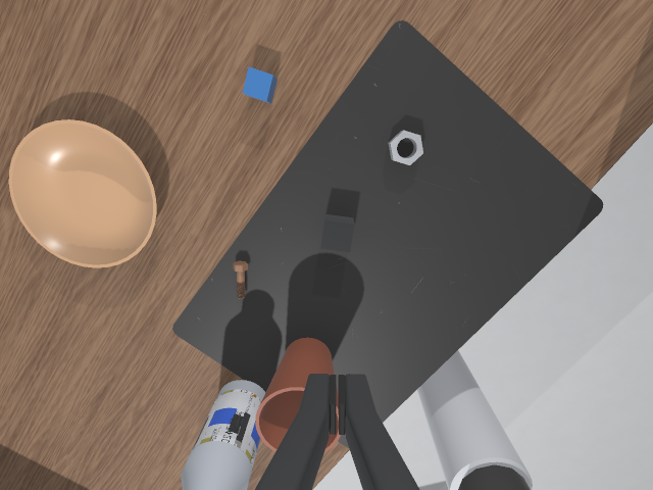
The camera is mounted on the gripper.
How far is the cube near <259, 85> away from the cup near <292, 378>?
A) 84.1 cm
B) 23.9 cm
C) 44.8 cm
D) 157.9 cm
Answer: B
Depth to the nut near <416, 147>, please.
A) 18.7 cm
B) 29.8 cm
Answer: B
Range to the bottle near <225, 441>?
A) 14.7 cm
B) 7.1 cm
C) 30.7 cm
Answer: C
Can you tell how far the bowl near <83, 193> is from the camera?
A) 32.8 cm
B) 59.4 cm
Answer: A
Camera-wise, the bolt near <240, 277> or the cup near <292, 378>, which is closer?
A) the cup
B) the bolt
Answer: A
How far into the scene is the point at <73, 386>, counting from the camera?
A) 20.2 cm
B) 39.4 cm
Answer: B
